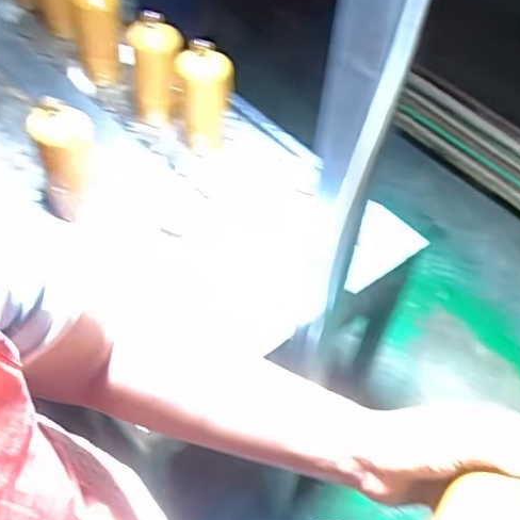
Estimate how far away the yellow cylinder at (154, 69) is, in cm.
109.2
